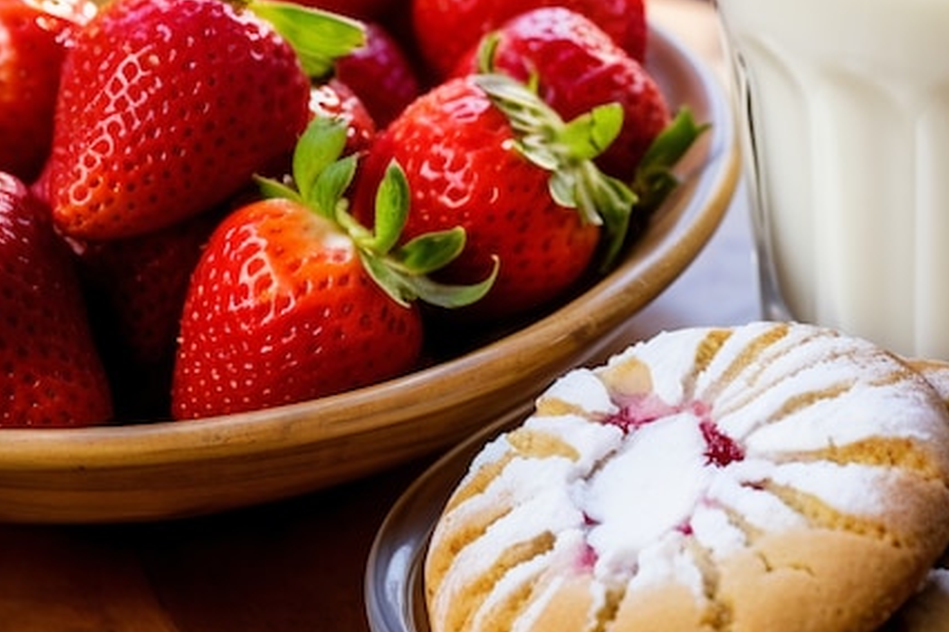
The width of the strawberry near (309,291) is 3.3 cm.
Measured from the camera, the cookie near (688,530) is 42.1 cm away.
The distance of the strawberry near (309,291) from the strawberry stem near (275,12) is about 5.9 cm.
